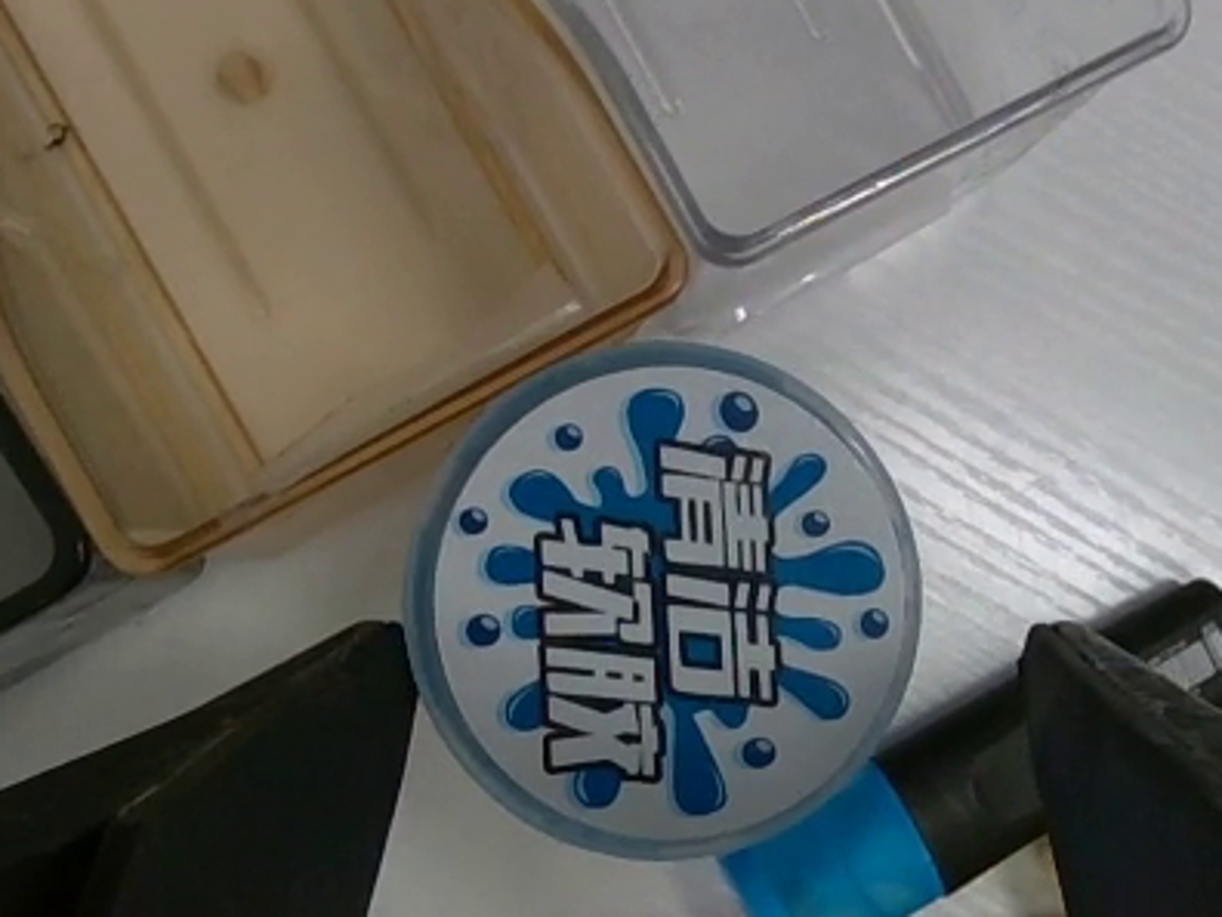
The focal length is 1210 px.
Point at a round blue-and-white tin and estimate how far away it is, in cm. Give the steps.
Position in the image: (668, 603)
Opposite edges: (408, 602), (921, 602)
Size in pixels = 921 - 408 = 513 px
Real size ~ 6.3 cm
Depth = focal length * real size / size in pixels = 1210 * 6.3 / 513 = 14.9 cm
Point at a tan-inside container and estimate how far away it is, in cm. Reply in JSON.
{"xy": [297, 174], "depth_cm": 20.9}
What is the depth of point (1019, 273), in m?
0.232
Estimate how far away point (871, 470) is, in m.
0.153
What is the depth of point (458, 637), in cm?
14.2
